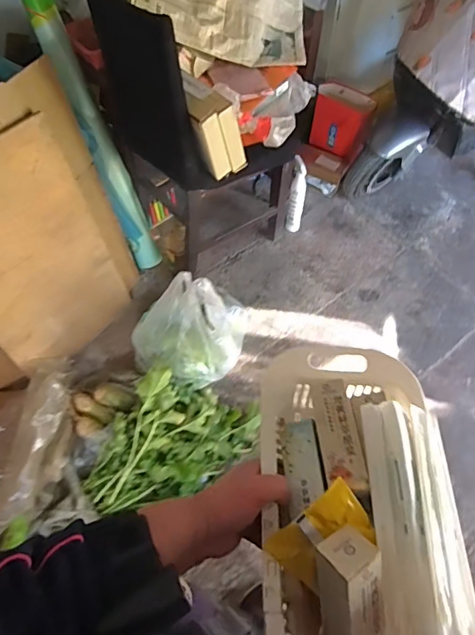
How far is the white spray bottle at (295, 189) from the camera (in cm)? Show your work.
Edge pixels: (301, 158), (289, 232)
Physical size ≈ 29.7 cm
Apparent size = √((301 - 289)² + (232 - 158)²) = 75 px
Focal length ≈ 460 px
Depth = focal length × physical size / apparent size = 460 × 29.7 / 75 = 182.2 cm
